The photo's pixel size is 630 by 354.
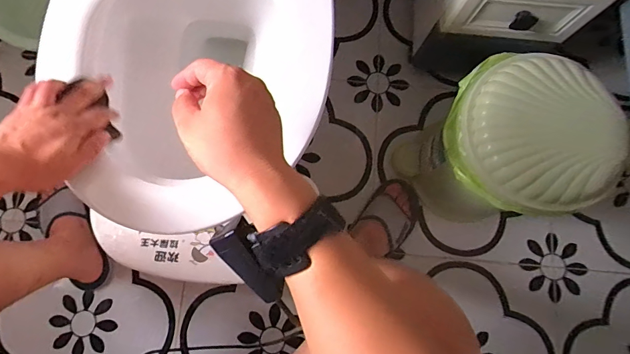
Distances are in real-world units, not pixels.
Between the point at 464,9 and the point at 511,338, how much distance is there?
662 millimetres

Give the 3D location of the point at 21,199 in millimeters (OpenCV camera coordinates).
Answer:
(-663, 51, 820)

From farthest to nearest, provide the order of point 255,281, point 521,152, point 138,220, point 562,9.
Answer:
point 562,9 → point 521,152 → point 138,220 → point 255,281

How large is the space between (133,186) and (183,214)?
7.4cm

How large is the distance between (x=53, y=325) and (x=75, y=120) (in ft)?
1.922

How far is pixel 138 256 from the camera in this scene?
2.152 feet

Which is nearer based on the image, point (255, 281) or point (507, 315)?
point (255, 281)

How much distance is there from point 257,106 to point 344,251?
0.129 meters

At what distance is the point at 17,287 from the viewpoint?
0.531 metres

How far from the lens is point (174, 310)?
799 millimetres

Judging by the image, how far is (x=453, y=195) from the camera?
2.669ft

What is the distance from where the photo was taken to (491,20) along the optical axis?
2.270 ft

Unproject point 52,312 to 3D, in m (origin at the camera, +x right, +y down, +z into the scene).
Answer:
(-0.559, 0.288, 0.786)

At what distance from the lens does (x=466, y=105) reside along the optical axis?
23.74 inches

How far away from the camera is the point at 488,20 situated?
69.3 cm

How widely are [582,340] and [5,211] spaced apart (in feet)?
4.749

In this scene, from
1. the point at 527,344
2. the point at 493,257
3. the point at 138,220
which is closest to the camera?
the point at 138,220

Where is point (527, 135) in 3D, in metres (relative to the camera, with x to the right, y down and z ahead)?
(0.302, -0.060, 0.561)

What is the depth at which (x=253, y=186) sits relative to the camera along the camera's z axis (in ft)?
0.874

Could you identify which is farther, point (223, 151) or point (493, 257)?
point (493, 257)

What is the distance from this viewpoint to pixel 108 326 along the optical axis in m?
0.784

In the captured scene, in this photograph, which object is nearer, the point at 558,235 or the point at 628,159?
the point at 628,159

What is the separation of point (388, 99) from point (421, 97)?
0.076 meters
